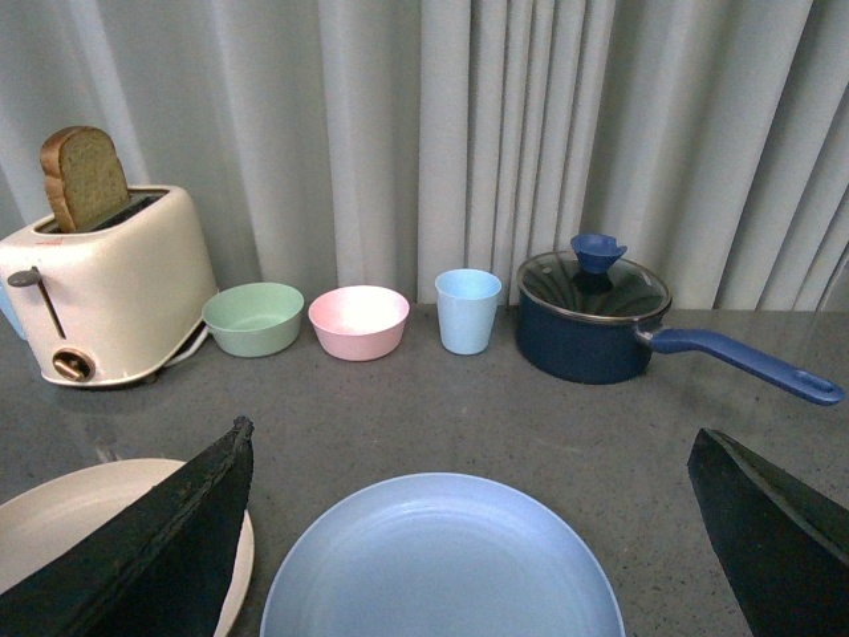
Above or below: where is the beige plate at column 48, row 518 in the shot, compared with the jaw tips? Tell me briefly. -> The beige plate at column 48, row 518 appears below the jaw tips in the shot.
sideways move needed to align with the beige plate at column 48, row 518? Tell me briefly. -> From here, 29.4 cm to the left.
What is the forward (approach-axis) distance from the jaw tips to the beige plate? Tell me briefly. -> 19.3 cm ahead.
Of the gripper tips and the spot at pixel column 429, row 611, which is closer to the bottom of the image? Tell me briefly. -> The spot at pixel column 429, row 611 is closer to the bottom edge than the gripper tips.
